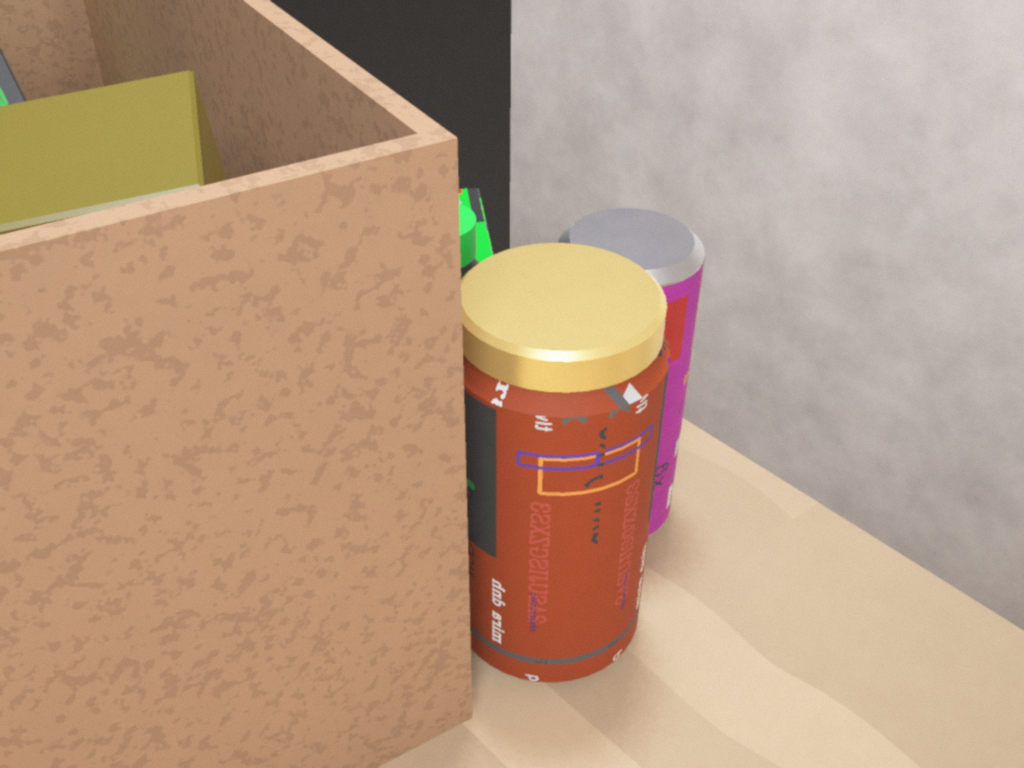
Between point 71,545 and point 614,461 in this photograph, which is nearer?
point 71,545

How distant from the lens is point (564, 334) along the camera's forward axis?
0.299m

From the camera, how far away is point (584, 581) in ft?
1.133

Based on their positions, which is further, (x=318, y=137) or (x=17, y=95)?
(x=17, y=95)

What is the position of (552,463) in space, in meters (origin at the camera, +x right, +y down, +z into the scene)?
(0.012, 0.024, 0.312)

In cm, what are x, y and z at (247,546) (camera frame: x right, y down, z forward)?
(-6.8, 4.2, 26.9)

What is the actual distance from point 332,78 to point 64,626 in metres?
0.152

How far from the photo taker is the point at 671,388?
1.282 ft

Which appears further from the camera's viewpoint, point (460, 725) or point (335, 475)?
point (460, 725)

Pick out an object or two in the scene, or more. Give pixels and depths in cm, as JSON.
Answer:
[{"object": "jar", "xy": [559, 453], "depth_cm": 30.9}]

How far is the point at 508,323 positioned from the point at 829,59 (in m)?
0.527

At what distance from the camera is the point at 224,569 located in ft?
0.882

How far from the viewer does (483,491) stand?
0.331 meters

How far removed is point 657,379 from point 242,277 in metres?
0.137

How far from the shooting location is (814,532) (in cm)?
44.5

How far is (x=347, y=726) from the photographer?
33.3 cm

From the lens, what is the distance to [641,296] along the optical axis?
0.315 metres

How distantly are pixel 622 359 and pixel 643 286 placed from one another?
0.109 feet
